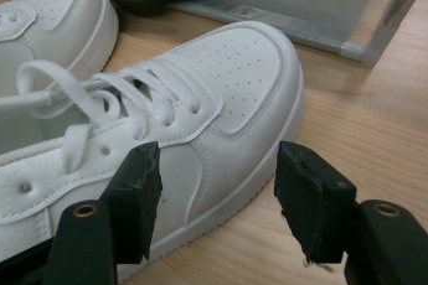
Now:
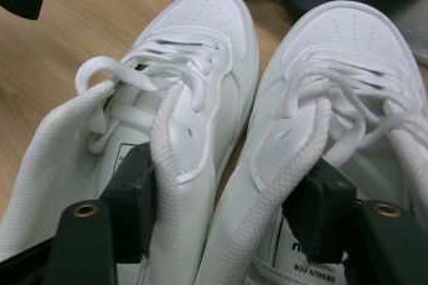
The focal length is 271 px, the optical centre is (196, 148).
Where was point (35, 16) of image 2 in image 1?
moved
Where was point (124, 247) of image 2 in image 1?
on the gripper
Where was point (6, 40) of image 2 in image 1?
out of view
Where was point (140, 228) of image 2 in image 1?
on the gripper
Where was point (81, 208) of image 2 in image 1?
on the gripper
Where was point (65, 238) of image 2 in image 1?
on the gripper
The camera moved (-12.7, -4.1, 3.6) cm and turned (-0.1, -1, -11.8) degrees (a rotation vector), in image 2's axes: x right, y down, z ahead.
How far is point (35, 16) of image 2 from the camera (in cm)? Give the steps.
Same point in image 1: it moved, so can't triangulate
Depth by eye ≈ 13.6 cm
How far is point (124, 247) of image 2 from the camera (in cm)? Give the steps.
Same point in image 1: it moves with the camera, so can't triangulate
Depth by eye ≈ 7.0 cm
